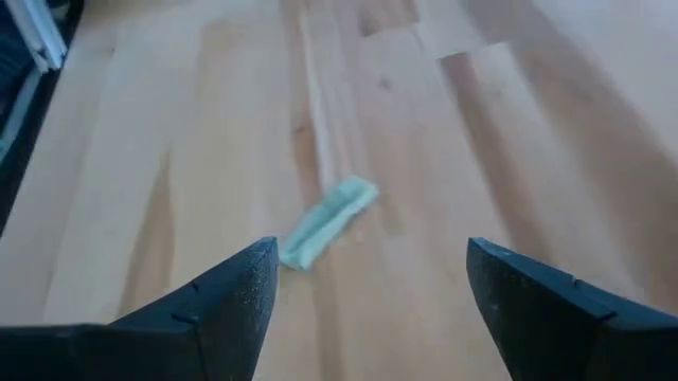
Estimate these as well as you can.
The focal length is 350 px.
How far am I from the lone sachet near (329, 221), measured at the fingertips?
3.4 inches

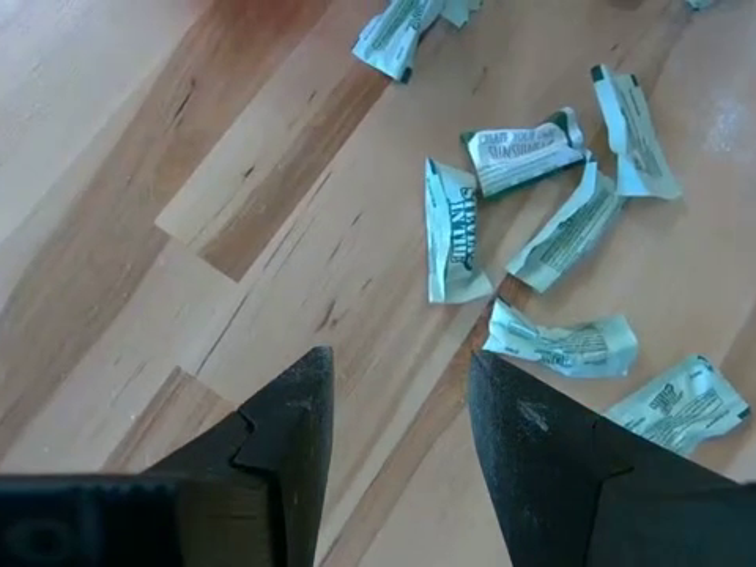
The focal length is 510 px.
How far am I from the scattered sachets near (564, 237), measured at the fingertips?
5.2 inches

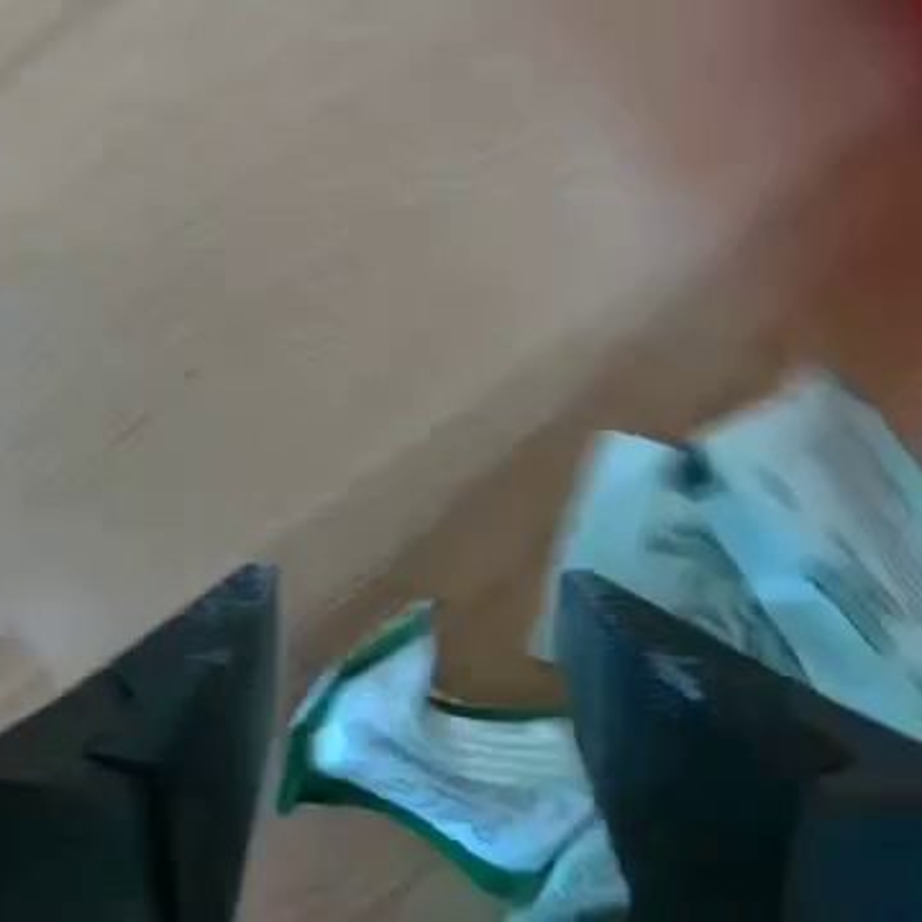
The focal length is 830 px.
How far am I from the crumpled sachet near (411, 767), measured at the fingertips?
0.9 inches

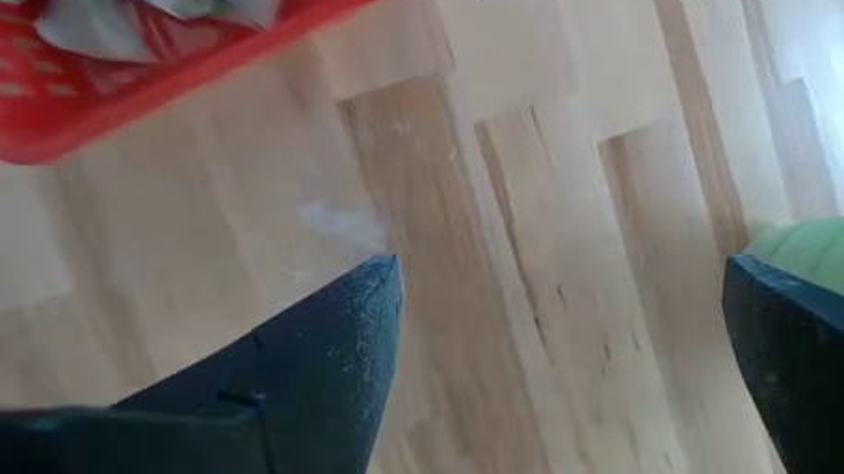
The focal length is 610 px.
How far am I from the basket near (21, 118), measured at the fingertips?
4.9 inches

